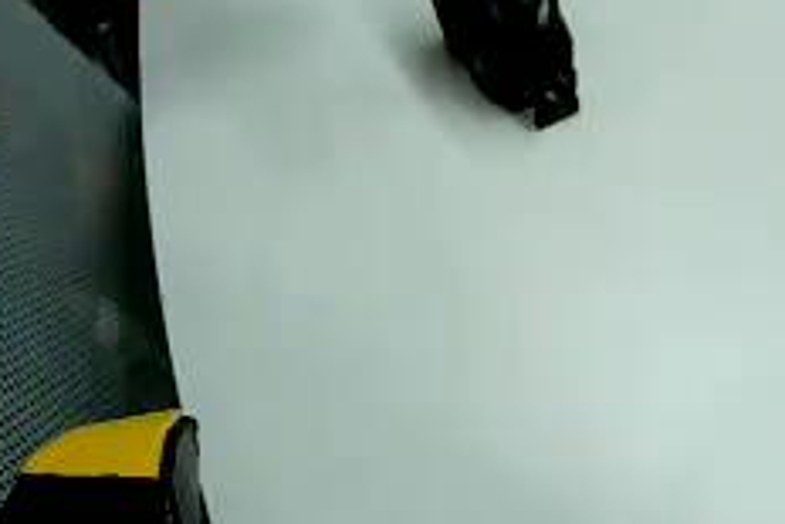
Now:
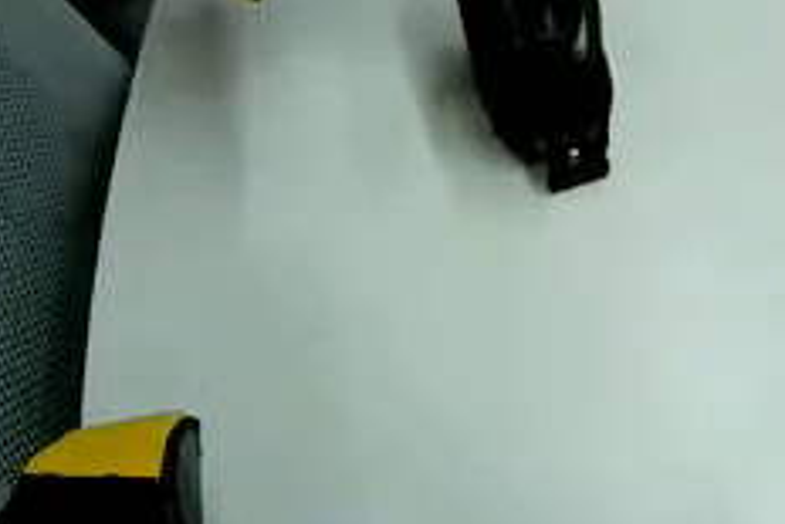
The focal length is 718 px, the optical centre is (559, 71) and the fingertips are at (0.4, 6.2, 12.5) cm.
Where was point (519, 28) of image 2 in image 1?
[496, 2]
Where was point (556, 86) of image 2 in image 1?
[527, 47]
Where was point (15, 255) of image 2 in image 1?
[63, 278]
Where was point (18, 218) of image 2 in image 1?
[63, 245]
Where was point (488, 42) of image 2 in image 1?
[465, 21]
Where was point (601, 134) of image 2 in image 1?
[570, 77]
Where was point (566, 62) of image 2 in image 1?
[532, 28]
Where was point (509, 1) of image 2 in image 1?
out of view
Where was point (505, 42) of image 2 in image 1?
[485, 16]
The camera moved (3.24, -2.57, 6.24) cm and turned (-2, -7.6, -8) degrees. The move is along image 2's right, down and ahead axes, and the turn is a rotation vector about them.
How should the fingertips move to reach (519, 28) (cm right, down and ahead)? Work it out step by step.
In image 1: (496, 2)
Lens distortion: small
With the camera's turn undone = (496, 2) rotated by (2, 7.6, 8) degrees = (603, -25)
Parallax in x = 603 − 519 = 84 px
Pixels from centre = 603 − 559 = 44 px
Depth = (focal length × move right − pixels from centre × move ahead) / parallax = (718 × 3.24 − 44 × 6.24) / 84 = (2326.32 − 274.56) / 84 = 2051.76 / 84 = 24.4 cm
Right of the camera = (x − centre x) × depth / focal length = (519 − 559) × 24.4 / 718 = -1.4 cm
Down from the camera = (y − centre y) × depth / focal length = (28 − 71) × 24.4 / 718 = -1.5 cm
Offset = (right, down, depth) − fingertips = (-1.4, -1.5, 24.4) − (0.4, 6.2, 12.5) = (-1.8, -7.7, 11.9) cm
If I closed now, would that point be between the fingertips? no
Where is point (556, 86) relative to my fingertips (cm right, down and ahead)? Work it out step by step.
In image 1: (527, 47)
Lens distortion: small
With the camera's turn undone = (527, 47) rotated by (2, 7.6, 8) degrees = (628, 24)
Parallax in x = 628 − 556 = 72 px
Pixels from centre = 628 − 559 = 69 px
Depth = (focal length × move right − pixels from centre × move ahead) / parallax = (718 × 3.24 − 69 × 6.24) / 72 = (2326.32 − 430.56) / 72 = 1895.76 / 72 = 26.3 cm
Right of the camera = (x − centre x) × depth / focal length = (556 − 559) × 26.3 / 718 = -0.1 cm
Down from the camera = (y − centre y) × depth / focal length = (86 − 71) × 26.3 / 718 = 0.5 cm
Offset = (right, down, depth) − fingertips = (-0.1, 0.5, 26.3) − (0.4, 6.2, 12.5) = (-0.5, -5.7, 13.8) cm
If I closed now, would that point be between the fingertips? no
